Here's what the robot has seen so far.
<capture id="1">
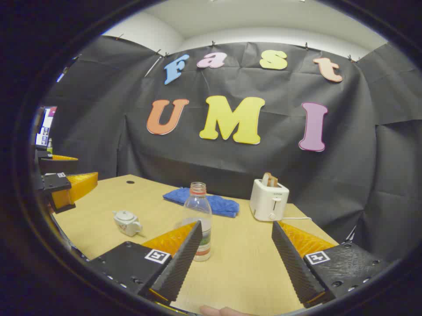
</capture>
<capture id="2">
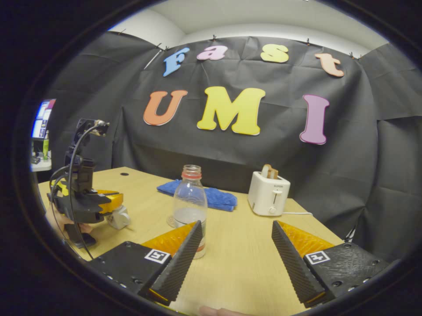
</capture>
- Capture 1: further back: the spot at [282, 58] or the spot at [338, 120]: The spot at [282, 58].
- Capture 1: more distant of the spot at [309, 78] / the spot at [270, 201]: The spot at [309, 78].
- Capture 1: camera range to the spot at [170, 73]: 105.6 cm.
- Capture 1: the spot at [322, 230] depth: 34.5 cm.
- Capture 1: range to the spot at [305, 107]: 58.2 cm.
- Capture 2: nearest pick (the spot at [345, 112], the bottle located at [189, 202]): The bottle located at [189, 202].
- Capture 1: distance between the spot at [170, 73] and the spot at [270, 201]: 136.4 cm.
